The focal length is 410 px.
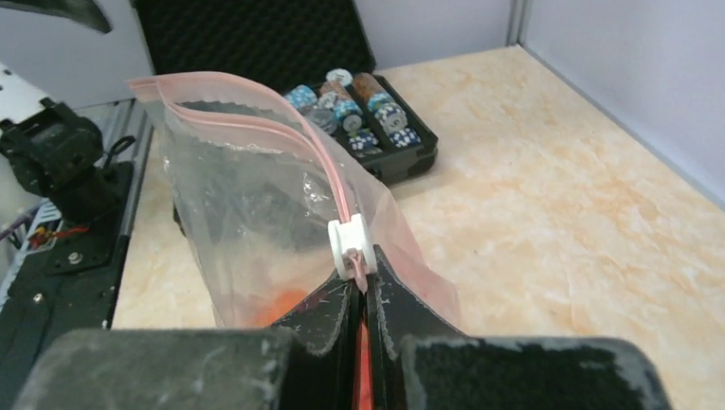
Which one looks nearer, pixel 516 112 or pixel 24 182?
pixel 24 182

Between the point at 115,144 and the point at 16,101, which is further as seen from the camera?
the point at 115,144

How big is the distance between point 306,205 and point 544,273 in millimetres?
354

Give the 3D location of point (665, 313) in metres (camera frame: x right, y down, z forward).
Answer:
(0.297, 0.107, 0.388)

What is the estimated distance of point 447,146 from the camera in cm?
59.8

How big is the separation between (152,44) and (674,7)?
0.724 meters

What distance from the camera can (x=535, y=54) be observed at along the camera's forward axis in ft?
2.637

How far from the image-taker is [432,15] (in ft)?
2.577

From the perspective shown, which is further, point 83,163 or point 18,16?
point 18,16

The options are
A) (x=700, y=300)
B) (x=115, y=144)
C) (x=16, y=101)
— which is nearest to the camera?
(x=700, y=300)

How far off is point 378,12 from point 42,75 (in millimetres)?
593

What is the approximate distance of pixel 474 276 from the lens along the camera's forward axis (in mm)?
438

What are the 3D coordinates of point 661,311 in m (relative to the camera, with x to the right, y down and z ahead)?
(0.294, 0.105, 0.389)

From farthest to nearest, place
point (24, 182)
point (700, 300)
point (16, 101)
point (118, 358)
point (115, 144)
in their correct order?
point (115, 144)
point (24, 182)
point (16, 101)
point (700, 300)
point (118, 358)

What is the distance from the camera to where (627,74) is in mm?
605

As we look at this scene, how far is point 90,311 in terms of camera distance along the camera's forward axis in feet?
1.470

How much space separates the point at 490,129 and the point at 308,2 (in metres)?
0.356

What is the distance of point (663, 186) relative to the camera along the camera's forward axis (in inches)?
19.92

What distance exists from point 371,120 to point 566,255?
0.981 feet

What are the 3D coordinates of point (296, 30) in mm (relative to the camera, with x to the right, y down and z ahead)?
(-106, -280, 656)

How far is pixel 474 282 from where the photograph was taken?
0.433 m

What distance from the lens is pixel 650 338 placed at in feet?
1.219

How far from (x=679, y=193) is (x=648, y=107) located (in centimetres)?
15.7
